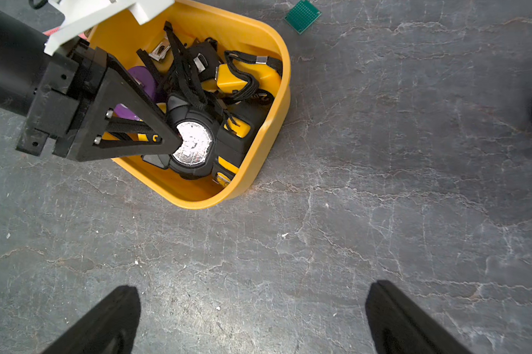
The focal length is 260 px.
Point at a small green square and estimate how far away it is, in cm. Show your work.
Position in the image: (302, 15)
Endpoints: (291, 26), (312, 5)
Apparent size = √((312 - 291)² + (26 - 5)²) = 30 px
True size ≈ 3.1 cm
Distance = focal length × true size / apparent size = 260 × 3.1 / 30 = 26.9 cm
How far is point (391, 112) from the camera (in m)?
0.234
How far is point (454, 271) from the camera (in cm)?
19.8
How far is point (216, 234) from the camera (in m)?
0.269
